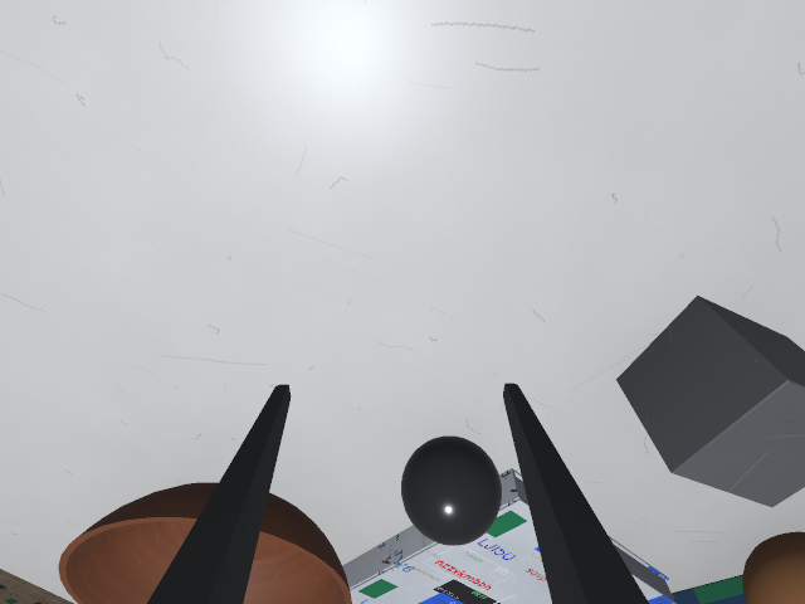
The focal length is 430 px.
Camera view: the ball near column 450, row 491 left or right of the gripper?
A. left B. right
B
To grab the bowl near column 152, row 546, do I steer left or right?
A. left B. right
A
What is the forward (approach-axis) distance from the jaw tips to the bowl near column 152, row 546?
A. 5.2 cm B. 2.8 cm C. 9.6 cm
B
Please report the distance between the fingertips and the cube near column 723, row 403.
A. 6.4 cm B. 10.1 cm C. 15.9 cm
B
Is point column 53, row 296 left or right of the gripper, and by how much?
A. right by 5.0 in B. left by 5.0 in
B
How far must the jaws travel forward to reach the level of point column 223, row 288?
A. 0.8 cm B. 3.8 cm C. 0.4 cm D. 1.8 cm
B
